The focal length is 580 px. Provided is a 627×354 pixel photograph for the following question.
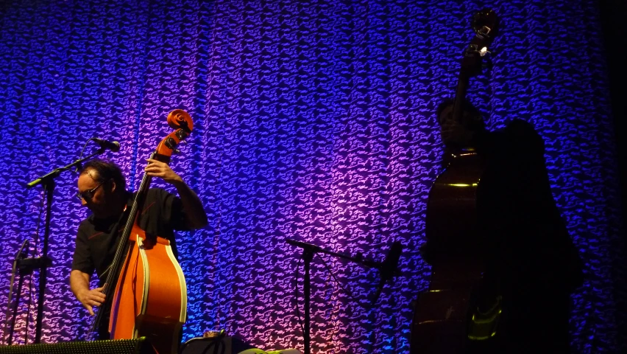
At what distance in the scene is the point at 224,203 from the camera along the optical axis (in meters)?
4.11

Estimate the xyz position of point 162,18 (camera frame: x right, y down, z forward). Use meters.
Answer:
(-1.20, -1.26, 4.59)

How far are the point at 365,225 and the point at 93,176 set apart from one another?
5.52ft

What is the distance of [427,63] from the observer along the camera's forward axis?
151 inches

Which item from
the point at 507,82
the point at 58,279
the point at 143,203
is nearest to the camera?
the point at 143,203

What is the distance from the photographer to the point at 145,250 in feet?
9.10

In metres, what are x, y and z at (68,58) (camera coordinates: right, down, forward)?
(-1.96, -0.94, 4.63)

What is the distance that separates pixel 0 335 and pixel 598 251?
4068 millimetres

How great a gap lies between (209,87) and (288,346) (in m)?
1.96

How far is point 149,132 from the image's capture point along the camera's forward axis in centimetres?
437

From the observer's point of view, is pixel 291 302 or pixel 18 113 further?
pixel 18 113

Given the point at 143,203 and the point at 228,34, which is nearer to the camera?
the point at 143,203

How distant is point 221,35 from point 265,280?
190 cm

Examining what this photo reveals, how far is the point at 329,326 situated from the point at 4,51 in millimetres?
3448

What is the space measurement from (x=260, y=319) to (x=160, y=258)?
1273 mm

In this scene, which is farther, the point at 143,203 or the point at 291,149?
the point at 291,149

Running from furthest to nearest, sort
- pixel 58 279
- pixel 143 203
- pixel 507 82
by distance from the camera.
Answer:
pixel 58 279
pixel 507 82
pixel 143 203

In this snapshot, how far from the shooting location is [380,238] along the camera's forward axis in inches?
145

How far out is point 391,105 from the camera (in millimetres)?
3879

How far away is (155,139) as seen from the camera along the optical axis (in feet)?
14.3

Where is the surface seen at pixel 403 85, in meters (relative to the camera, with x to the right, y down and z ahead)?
(0.60, -0.61, 3.87)

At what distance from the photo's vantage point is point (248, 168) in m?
4.13

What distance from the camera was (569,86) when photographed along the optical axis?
342 centimetres
